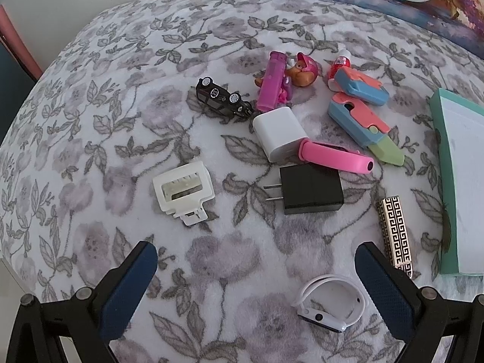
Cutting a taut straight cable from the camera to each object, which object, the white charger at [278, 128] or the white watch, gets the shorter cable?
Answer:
the white watch
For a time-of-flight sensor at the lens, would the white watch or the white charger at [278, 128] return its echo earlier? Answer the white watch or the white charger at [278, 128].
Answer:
the white watch
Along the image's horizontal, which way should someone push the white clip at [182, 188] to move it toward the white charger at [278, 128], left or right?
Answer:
right
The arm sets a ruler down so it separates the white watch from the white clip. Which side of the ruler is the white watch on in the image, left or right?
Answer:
right
